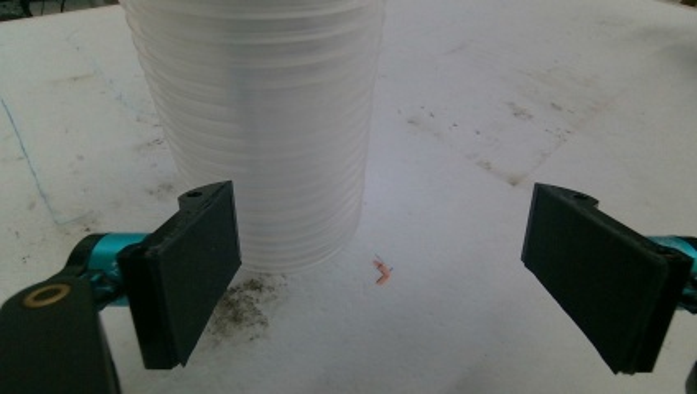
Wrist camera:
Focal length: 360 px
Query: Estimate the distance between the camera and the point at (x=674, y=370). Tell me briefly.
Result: About 4.8 inches from the camera.
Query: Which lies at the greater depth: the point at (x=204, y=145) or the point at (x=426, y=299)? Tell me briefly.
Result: I'd go with the point at (x=426, y=299).
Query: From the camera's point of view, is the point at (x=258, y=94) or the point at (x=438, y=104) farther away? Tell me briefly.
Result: The point at (x=438, y=104) sits farther back.
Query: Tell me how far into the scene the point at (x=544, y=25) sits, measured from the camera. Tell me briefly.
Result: The depth is 14.4 inches.
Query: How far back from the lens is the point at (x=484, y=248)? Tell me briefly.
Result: Its depth is about 6.0 inches.
